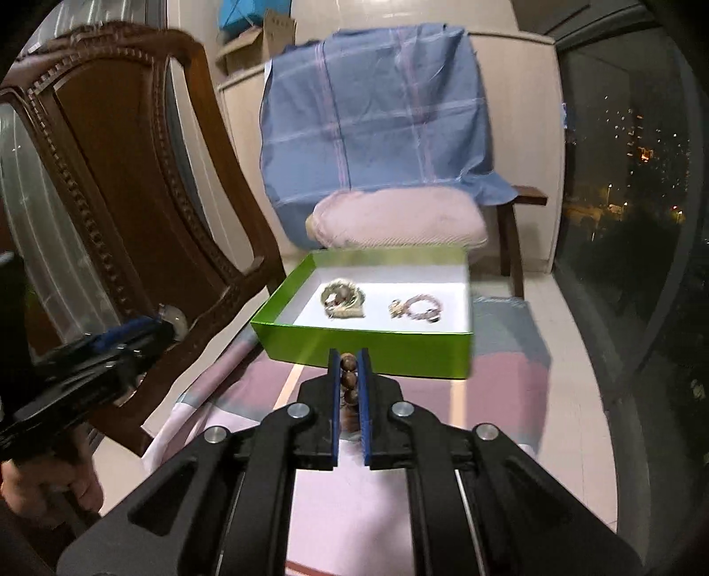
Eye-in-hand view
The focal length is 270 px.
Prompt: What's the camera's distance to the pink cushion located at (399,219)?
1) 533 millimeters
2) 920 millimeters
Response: 1

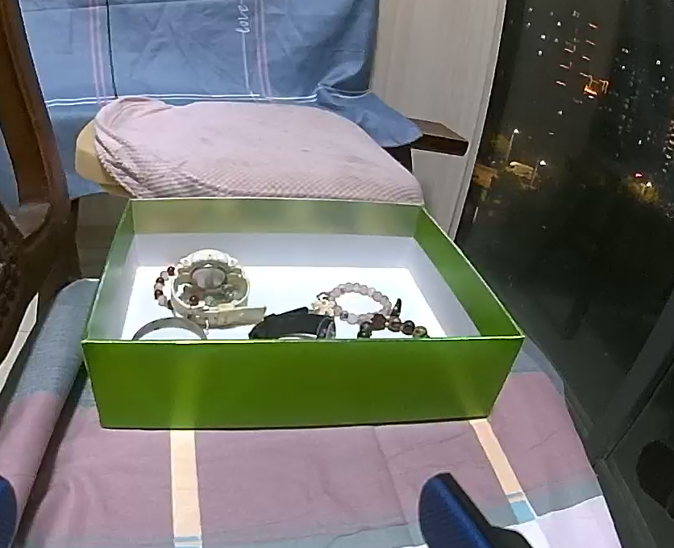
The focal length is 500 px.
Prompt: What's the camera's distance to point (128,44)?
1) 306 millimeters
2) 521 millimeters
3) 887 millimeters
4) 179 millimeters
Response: 3

